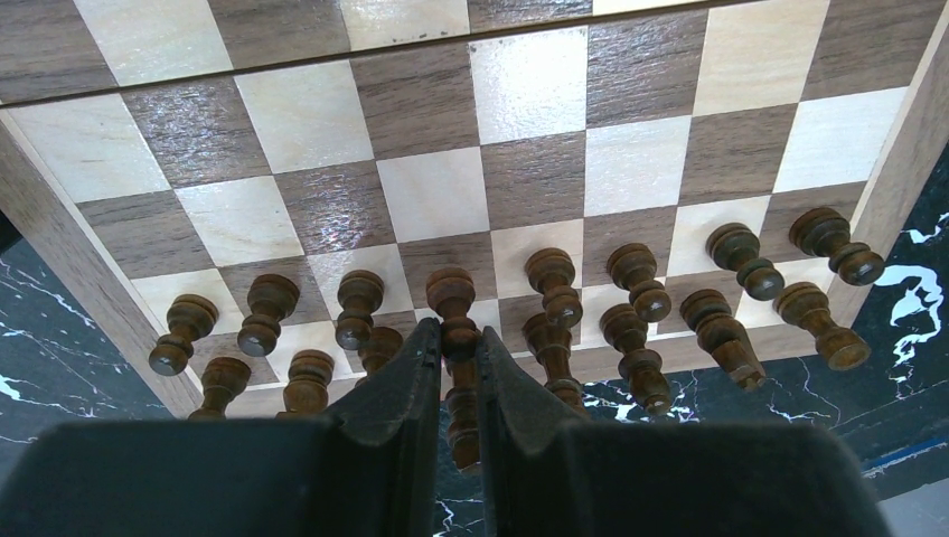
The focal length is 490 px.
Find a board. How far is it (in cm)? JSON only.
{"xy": [591, 134], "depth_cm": 13.9}
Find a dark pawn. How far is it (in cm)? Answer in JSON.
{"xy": [818, 235], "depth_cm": 15.6}
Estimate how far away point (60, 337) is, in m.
0.209
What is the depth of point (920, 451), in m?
0.308
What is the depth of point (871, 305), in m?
0.224
